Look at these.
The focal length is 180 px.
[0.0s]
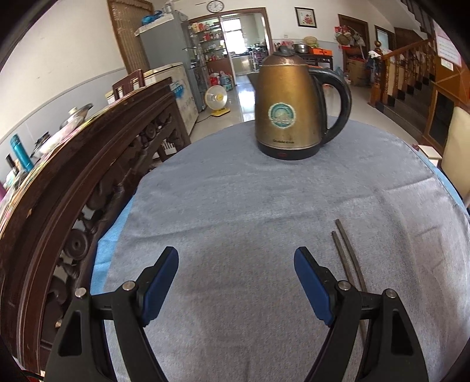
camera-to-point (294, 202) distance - 0.286 m
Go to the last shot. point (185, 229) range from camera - 0.288 m
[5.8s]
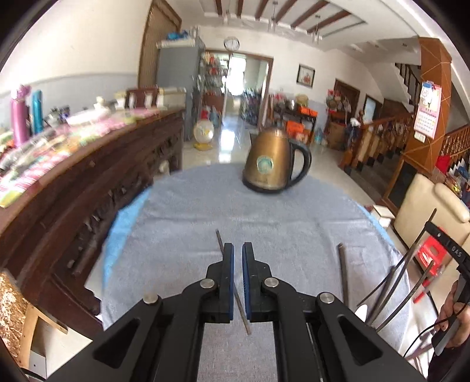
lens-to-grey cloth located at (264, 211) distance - 0.510 m
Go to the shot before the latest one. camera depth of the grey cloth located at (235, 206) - 0.304 m
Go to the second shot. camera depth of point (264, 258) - 0.371 m
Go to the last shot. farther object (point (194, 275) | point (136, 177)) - point (136, 177)
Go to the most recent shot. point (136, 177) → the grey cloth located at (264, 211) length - 0.392 m
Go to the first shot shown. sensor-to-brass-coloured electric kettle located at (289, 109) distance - 0.290 m
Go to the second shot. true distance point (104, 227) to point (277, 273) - 0.399 m
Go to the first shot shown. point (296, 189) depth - 0.304 m
